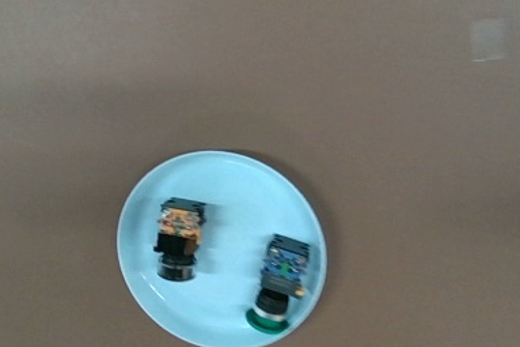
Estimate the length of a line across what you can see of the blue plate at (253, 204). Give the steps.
True size: about 18.4 cm
Edges: (118, 251), (325, 251)
Size in the image = 325 - 118 = 207 px
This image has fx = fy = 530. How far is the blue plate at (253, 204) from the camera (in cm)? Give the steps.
Distance = focal length * true size / size in the image = 530 * 18.4 / 207 = 47.1 cm
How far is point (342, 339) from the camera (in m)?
0.467
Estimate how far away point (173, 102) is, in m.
0.450
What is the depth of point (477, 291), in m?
0.432
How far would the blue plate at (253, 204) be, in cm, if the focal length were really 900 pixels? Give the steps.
Distance = focal length * true size / size in the image = 900 * 18.4 / 207 = 80.0 cm
